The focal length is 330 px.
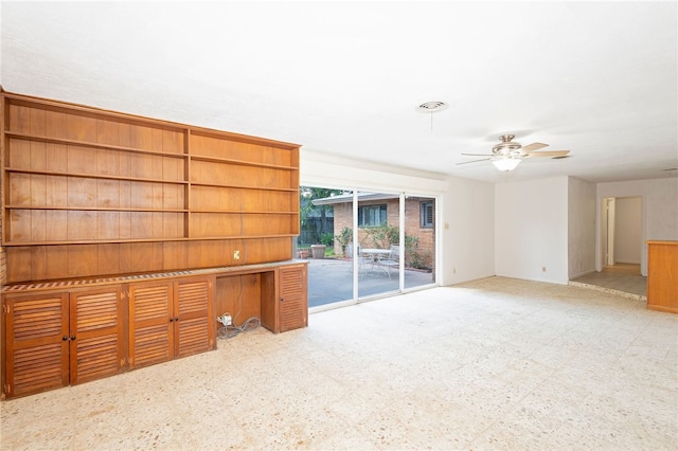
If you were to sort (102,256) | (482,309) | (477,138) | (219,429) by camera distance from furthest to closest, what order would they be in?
(482,309)
(477,138)
(102,256)
(219,429)

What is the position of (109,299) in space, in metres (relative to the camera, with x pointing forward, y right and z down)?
(2.87, -2.02, 0.65)

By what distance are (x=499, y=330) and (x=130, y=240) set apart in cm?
425

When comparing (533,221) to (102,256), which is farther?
(533,221)

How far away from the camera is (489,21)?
66.1 inches

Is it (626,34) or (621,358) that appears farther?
(621,358)

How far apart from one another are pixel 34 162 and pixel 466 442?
4059 mm

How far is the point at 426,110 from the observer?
2.97 metres

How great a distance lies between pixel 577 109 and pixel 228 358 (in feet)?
13.2

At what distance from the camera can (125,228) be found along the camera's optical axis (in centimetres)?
334

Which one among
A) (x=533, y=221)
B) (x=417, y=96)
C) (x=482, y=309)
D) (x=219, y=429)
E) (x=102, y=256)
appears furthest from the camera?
(x=533, y=221)

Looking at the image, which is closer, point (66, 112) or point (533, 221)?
point (66, 112)

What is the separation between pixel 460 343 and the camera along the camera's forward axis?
11.9 feet

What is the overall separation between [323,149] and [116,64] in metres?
2.73

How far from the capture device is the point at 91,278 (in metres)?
3.05

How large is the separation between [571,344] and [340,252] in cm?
324

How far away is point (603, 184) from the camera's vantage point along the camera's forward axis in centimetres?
834

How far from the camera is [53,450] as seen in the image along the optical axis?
196 cm

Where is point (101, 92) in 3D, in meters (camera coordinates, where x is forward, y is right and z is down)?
(2.61, -1.90, -1.06)

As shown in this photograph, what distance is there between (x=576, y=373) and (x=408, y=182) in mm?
3776

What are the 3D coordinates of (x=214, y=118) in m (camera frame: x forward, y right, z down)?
(3.24, -1.24, -1.07)

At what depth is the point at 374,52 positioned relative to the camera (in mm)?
1987

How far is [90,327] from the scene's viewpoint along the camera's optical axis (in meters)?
2.79
